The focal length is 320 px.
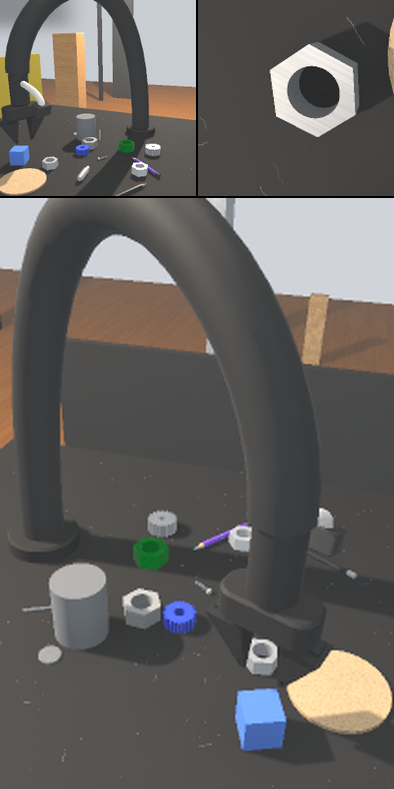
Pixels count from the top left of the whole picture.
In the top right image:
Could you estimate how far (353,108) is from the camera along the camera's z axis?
0.125m

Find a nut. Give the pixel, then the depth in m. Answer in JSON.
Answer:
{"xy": [295, 100], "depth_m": 0.138}

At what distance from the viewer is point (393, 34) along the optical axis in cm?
12.7

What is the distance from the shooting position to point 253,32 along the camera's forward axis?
0.148 m

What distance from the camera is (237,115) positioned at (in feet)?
0.521

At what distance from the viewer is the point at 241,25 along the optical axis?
5.85 inches

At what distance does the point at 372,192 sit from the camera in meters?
0.149
